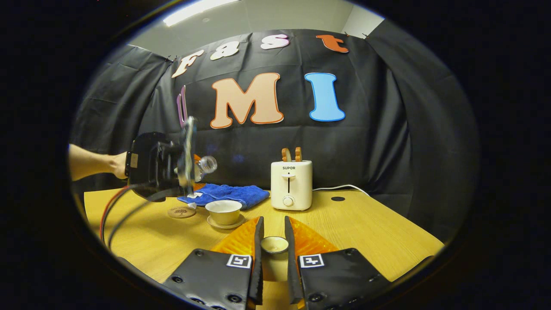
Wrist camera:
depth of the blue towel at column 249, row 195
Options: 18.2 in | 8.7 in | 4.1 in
18.2 in
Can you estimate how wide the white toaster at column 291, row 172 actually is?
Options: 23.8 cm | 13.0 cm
13.0 cm
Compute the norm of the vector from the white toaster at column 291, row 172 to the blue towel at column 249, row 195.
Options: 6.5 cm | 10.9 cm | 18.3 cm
18.3 cm
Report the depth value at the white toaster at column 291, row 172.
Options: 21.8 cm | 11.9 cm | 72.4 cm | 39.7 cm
39.7 cm
